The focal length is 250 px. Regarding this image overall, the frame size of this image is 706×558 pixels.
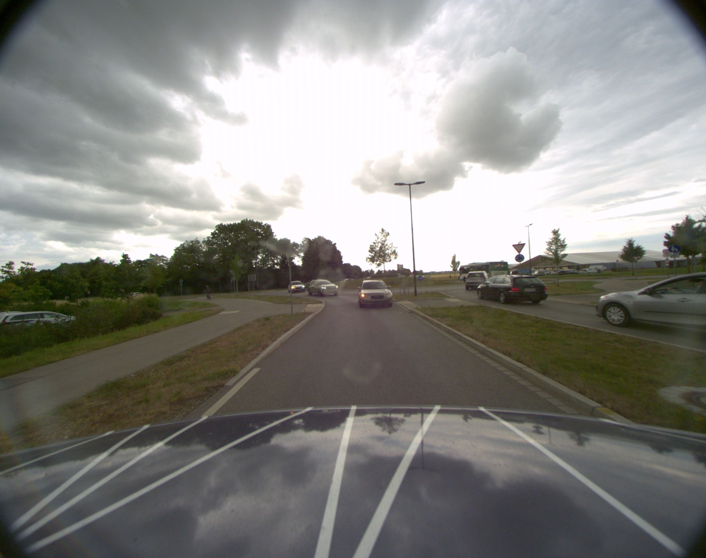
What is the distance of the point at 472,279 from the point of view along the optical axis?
69.7 feet

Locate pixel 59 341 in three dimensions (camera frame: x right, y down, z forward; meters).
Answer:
(-11.68, 2.36, 9.82)

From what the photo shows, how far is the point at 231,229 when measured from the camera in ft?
184

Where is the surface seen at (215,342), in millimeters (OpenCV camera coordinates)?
(-3964, 1738, 7072)

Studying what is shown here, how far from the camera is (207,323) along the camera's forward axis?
36.1 feet

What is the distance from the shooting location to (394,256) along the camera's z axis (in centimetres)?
3817

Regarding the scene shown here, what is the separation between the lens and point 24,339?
8.50m

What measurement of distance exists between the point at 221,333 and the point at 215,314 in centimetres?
660

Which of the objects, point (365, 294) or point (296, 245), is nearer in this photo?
point (365, 294)

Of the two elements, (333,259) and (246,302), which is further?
(333,259)

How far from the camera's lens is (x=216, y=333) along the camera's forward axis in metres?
8.33

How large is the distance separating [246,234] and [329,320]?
1973 inches

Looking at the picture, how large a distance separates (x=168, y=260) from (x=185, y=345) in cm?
8075

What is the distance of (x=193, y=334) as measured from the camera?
8672 mm

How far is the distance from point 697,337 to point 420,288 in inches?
873

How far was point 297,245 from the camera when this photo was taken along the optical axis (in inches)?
2556

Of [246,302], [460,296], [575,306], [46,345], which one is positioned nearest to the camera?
[46,345]

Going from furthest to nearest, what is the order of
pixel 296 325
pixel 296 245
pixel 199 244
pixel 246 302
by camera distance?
pixel 199 244 → pixel 296 245 → pixel 246 302 → pixel 296 325

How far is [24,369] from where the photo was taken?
558 centimetres

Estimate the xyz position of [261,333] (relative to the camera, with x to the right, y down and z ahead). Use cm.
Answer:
(-294, 162, 786)

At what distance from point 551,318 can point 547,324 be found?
1897 millimetres

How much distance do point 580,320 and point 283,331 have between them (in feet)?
32.3

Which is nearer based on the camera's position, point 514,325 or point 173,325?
point 514,325
